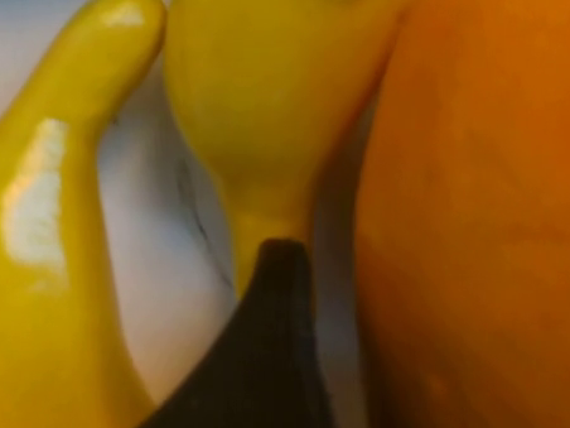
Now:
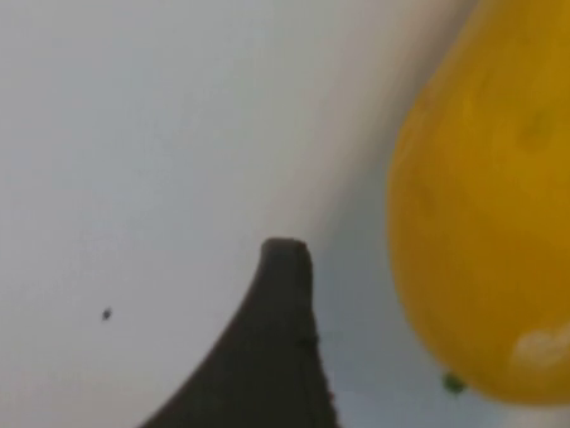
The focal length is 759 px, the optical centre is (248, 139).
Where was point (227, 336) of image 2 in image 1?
on the gripper
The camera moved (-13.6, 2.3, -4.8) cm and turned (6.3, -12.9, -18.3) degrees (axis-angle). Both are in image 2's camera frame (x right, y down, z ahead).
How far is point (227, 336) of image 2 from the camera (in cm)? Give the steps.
Match in image 1: it moves with the camera, so can't triangulate
Depth by eye ≈ 8.2 cm
